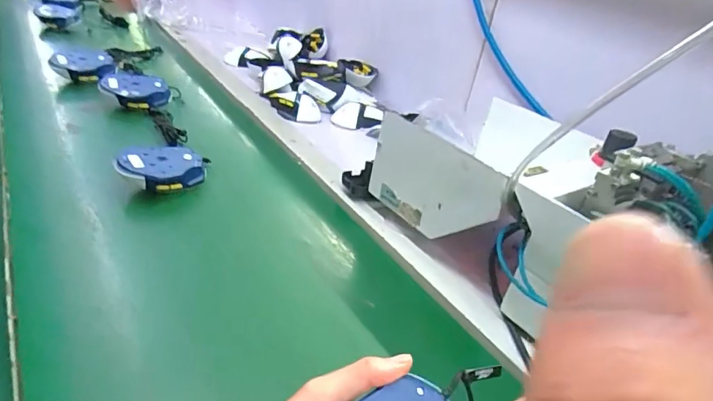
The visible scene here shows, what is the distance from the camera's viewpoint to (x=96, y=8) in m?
1.419

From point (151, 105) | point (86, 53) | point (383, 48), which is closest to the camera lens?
point (151, 105)

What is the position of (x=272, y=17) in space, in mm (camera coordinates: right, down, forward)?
(-313, -675, 1767)

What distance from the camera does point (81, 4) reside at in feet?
4.710

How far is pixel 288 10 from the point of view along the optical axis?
65.36 inches

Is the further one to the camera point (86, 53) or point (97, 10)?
point (97, 10)

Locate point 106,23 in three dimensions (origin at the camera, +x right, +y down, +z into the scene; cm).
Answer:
(-73.4, -51.8, 137.3)

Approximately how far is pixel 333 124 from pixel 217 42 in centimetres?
70.9

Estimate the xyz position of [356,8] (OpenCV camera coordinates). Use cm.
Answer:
(-0.2, -54.9, 138.8)

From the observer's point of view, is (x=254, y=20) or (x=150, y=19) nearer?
(x=150, y=19)

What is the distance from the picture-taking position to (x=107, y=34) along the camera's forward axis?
1.293 meters

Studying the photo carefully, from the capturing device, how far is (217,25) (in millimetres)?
1521

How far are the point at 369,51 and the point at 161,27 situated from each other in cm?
63.5

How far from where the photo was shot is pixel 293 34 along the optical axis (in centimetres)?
126.5

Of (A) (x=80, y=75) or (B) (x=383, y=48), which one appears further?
(B) (x=383, y=48)

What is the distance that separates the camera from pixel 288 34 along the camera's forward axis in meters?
1.236

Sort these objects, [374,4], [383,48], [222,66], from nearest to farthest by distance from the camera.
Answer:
[222,66] < [374,4] < [383,48]

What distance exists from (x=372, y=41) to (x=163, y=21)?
2.139 feet

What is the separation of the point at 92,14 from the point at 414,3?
3.109 ft

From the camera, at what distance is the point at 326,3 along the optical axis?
4.855 ft

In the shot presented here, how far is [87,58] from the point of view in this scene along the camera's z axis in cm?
96.8

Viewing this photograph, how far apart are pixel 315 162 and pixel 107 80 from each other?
0.416 m

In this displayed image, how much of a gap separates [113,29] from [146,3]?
0.222 meters
